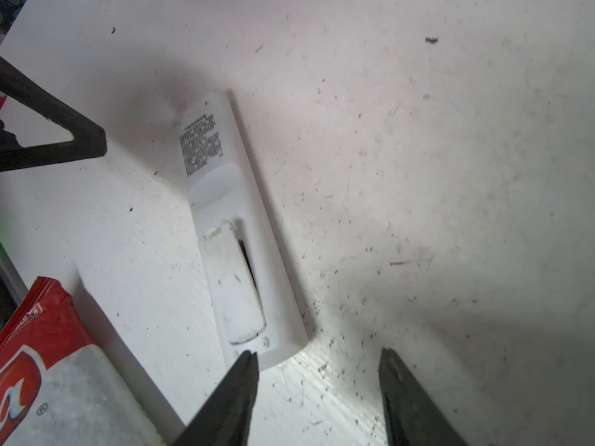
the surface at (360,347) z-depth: 0.137 m
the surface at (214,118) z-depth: 0.181 m
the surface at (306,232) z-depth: 0.160 m
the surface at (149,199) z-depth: 0.219 m
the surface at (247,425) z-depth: 0.087 m
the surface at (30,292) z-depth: 0.215 m
